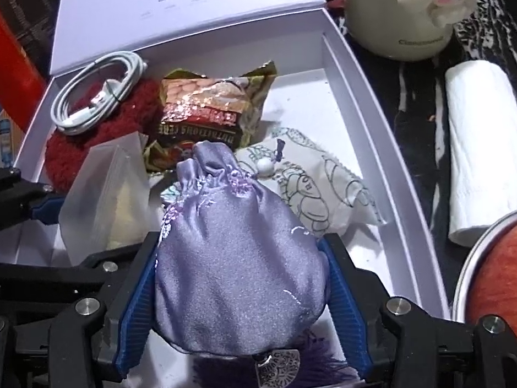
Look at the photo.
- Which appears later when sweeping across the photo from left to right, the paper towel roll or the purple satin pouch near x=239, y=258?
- the paper towel roll
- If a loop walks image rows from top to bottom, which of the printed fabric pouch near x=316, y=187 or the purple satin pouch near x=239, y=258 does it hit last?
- the purple satin pouch
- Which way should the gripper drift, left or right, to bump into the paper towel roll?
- right
